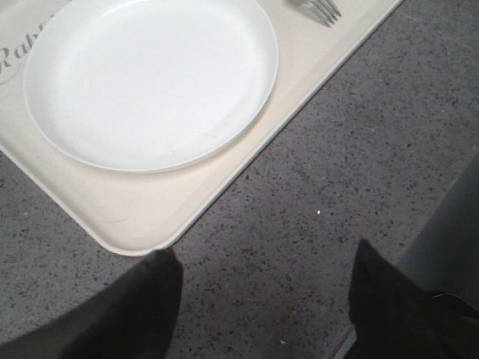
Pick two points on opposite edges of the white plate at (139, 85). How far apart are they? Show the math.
Real size ≈ 17.7 cm
Opposite edges: (24, 86), (272, 86)
Size in the image = 272 − 24 = 248 px
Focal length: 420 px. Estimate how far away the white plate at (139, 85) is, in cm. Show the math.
Distance from the camera = focal length × real size / size in the image = 420 × 17.7 / 248 = 30.0 cm
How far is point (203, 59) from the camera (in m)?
0.325
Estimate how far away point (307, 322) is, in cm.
24.6
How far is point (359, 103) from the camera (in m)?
0.308
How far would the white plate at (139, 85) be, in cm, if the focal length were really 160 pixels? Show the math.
Distance from the camera = focal length × real size / size in the image = 160 × 17.7 / 248 = 11.4 cm
